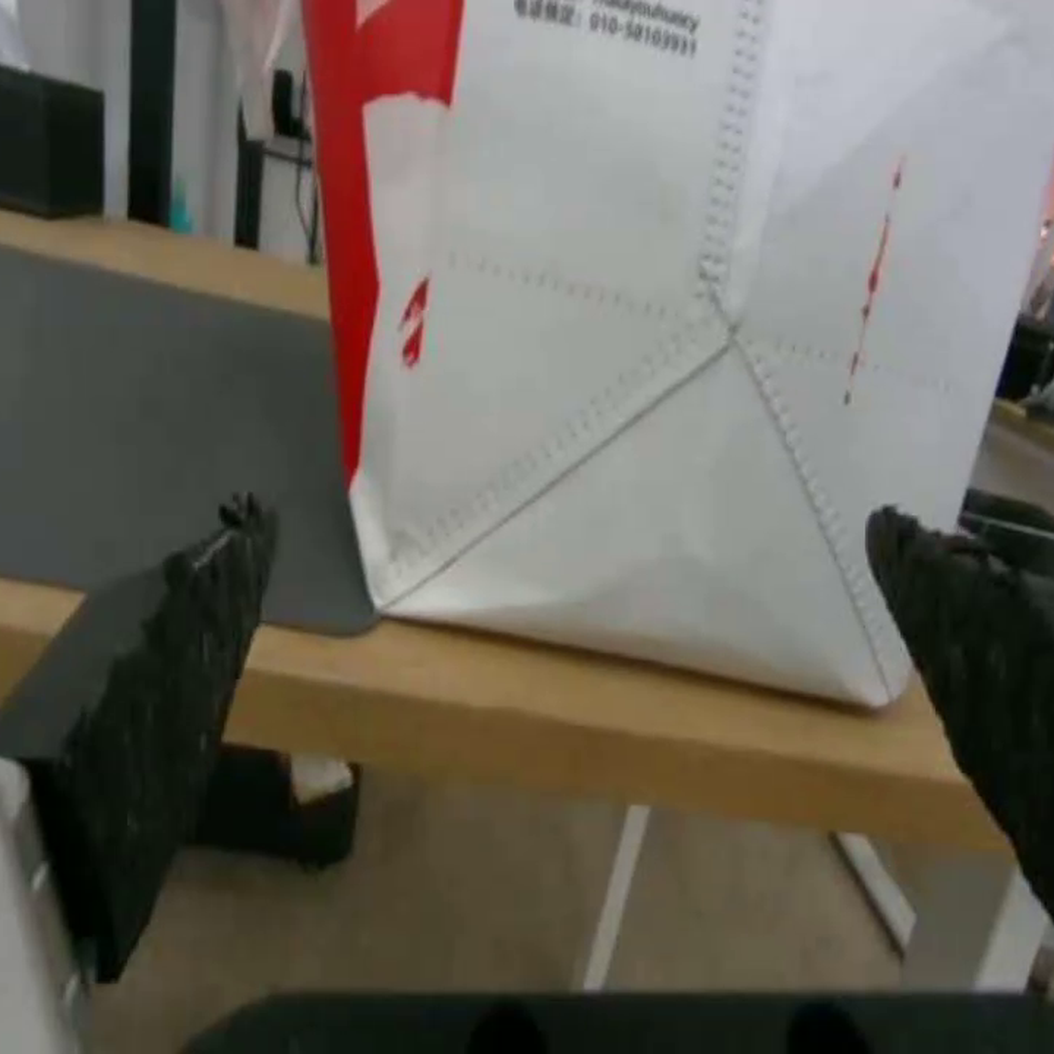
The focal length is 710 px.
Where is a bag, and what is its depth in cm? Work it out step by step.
Pixel: (682, 261)
Opposite edges: (337, 352), (1004, 352)
Size in pixels = 1004 − 337 = 667 px
Physical size ≈ 22.8 cm
Depth = focal length × physical size / size in pixels = 710 × 22.8 / 667 = 24.3 cm
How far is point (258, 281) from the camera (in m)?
0.718
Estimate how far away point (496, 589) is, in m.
0.243
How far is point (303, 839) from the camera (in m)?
1.200
